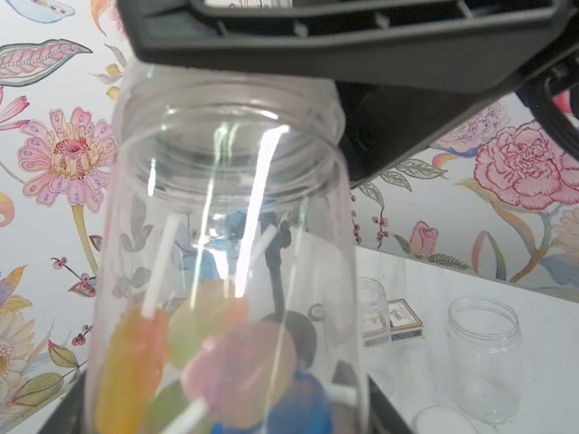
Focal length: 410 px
How far away does the white lid located at [443, 433] sit from the point where this was shot?
Approximately 47.1 cm.
What is the depth value of pixel [414, 392]?
Approximately 53.0 cm.
Can you tell how far pixel [505, 31] is from the camera?
Approximately 7.7 cm.
Less than 40 cm from the camera: is that where pixel [15, 378] is?
No.
Need depth of pixel [93, 76] from the camera.
Approximately 55.7 cm.
Compared with pixel [511, 302], is pixel [381, 19] closer to the camera?
Yes.
Could you estimate how far pixel [489, 5] is from the camera?
Approximately 8.0 cm.
